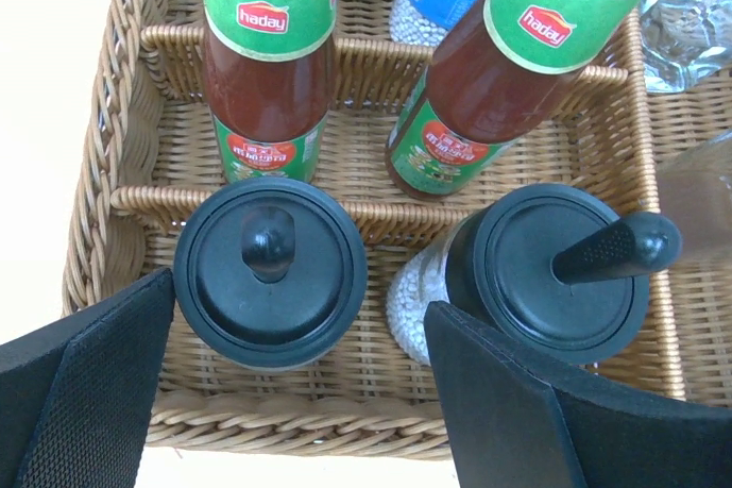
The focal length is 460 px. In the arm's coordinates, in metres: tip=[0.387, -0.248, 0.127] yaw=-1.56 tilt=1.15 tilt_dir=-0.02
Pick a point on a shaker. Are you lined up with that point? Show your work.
Shaker: at (271, 255)
Going straight down, the gripper lands at: (298, 307)
Gap right in the image ≈ -0.008 m
Gap up in the image ≈ 0.005 m
Image right, in the arm's axes = (cos(yaw), sin(yaw)) = (cos(-1.56), sin(-1.56)) = (0.011, -1.000)
Image up, in the arm's axes = (-sin(yaw), cos(yaw)) = (1.000, 0.011)
Move = gap right · image right + gap up · image up = -0.008 · (0.011, -1.000) + 0.005 · (1.000, 0.011) = (0.005, 0.008) m
Goal = tip + move = (0.387, -0.248) + (0.005, 0.008) = (0.392, -0.240) m
Length of the move = √(0.005² + 0.008²) = 0.009 m
Lined up (within 0.02 m)? 0.009 < 0.02, so yes
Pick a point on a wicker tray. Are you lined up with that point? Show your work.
Wicker tray: at (369, 413)
Going straight down, the gripper lands at: (298, 307)
Gap right in the image ≈ 0.036 m
Gap up in the image ≈ -0.036 m
Image right, in the arm's axes = (cos(yaw), sin(yaw)) = (cos(-1.56), sin(-1.56)) = (0.011, -1.000)
Image up, in the arm's axes = (-sin(yaw), cos(yaw)) = (1.000, 0.011)
Move = gap right · image right + gap up · image up = 0.036 · (0.011, -1.000) + (-0.036) · (1.000, 0.011) = (-0.036, -0.036) m
Goal = tip + move = (0.387, -0.248) + (-0.036, -0.036) = (0.351, -0.284) m
Length of the move = √((-0.036)² + (-0.036)²) = 0.051 m
Lined up (within 0.02 m)? 0.051 ≥ 0.02, so no
